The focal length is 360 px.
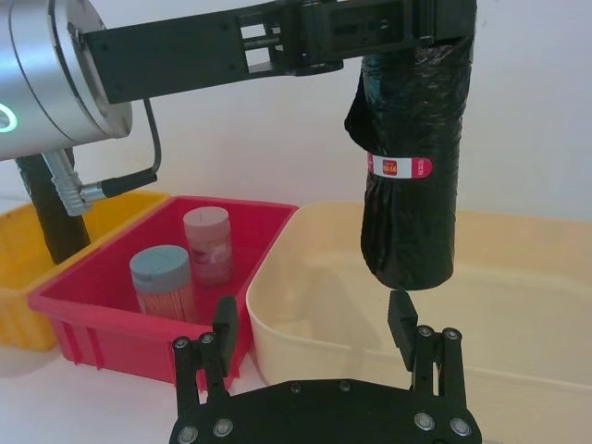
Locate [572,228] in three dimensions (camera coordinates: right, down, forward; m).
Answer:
(0.310, 0.007, 0.407)

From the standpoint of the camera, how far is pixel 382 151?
6.83 inches

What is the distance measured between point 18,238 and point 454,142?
52.5 centimetres

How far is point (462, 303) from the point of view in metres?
0.392

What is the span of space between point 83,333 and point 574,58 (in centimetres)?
52.7

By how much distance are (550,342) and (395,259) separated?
10.09 inches

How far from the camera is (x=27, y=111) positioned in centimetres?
13.4

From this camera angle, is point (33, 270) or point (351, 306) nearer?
point (351, 306)

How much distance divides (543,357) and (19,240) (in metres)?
0.606

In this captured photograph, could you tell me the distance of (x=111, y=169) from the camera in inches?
23.62

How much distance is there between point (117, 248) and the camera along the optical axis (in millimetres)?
384

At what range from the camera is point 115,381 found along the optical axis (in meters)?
0.306

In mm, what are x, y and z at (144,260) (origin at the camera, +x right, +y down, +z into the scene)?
(-133, 33, 316)

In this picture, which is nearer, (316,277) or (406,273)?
(406,273)

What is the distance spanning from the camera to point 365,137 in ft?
0.579

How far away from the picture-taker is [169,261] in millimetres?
317

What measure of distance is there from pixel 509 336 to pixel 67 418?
392 mm

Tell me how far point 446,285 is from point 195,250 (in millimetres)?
289

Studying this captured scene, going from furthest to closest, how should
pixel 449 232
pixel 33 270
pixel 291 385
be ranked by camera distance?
pixel 33 270 > pixel 449 232 > pixel 291 385

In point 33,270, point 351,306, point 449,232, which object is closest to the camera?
point 449,232

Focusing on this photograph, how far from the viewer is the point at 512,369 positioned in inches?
12.46

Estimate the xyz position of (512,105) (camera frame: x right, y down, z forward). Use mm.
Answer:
(239, -129, 401)
